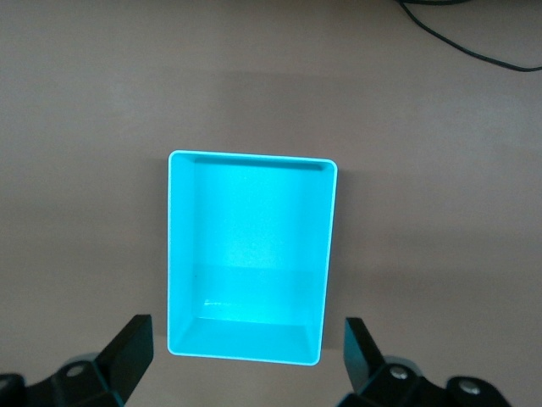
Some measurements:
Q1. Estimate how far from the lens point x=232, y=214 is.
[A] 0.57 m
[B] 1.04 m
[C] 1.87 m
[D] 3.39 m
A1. A

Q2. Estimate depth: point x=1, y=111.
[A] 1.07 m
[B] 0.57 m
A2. B

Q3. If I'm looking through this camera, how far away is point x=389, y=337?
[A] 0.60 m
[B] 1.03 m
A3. A

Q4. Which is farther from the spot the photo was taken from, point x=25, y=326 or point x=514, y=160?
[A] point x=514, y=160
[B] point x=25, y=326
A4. B

